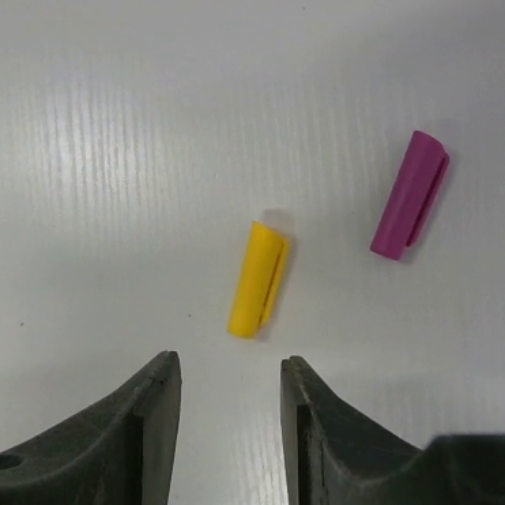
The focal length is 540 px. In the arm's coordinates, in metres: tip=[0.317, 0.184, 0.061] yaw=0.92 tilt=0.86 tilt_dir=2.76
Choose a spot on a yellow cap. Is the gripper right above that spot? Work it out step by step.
Yellow cap: pixel (257, 278)
Where the gripper would land: (284, 336)
Offset right in the picture ≈ -0.008 m
Offset up in the picture ≈ 0.022 m
Picture right, in the arm's axes = (cos(yaw), sin(yaw)) = (cos(0.92), sin(0.92)) = (0.606, 0.796)
Picture up, in the arm's axes = (-sin(yaw), cos(yaw)) = (-0.796, 0.606)
Move = offset right × picture right + offset up × picture up = -0.008 × (0.606, 0.796) + 0.022 × (-0.796, 0.606) = (-0.022, 0.007) m
Target = tip + move = (0.317, 0.184) + (-0.022, 0.007) = (0.295, 0.191) m
Distance to move = √((-0.022)² + 0.007²) = 0.023 m
Lined up (within 0.02 m)? 0.023 ≥ 0.02, so no
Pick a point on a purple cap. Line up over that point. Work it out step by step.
Purple cap: pixel (409, 195)
Where the gripper would land: (284, 336)
Offset right in the picture ≈ 0.044 m
Offset up in the picture ≈ 0.050 m
Picture right, in the arm's axes = (cos(yaw), sin(yaw)) = (cos(0.92), sin(0.92)) = (0.606, 0.796)
Picture up, in the arm's axes = (-sin(yaw), cos(yaw)) = (-0.796, 0.606)
Move = offset right × picture right + offset up × picture up = 0.044 × (0.606, 0.796) + 0.050 × (-0.796, 0.606) = (-0.013, 0.065) m
Target = tip + move = (0.317, 0.184) + (-0.013, 0.065) = (0.304, 0.249) m
Distance to move = √((-0.013)² + 0.065²) = 0.066 m
Lined up to begin with (within 0.02 m)? 0.066 ≥ 0.02, so no
